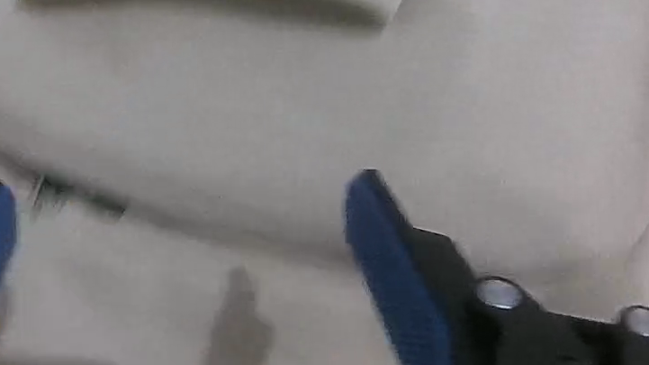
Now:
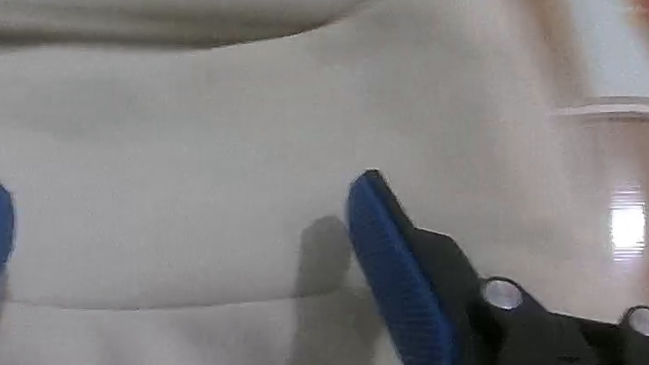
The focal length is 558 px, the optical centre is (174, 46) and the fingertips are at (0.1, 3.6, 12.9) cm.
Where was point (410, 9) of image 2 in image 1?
[592, 289]
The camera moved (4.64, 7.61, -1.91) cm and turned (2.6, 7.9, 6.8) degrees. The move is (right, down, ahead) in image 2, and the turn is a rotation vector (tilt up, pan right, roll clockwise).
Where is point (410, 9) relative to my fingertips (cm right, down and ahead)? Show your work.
Same point in image 1: (592, 289)
Lens distortion: too large to triangulate
Depth by eye ≈ 15.3 cm
Right of the camera ≈ 6.9 cm
Down from the camera ≈ -1.1 cm
From the fingertips = (right, down, depth) − fingertips = (6.9, -1.1, 15.3) − (0.1, 3.6, 12.9) = (6.8, -4.7, 2.4) cm
Would the fingertips close on that exact spot? no
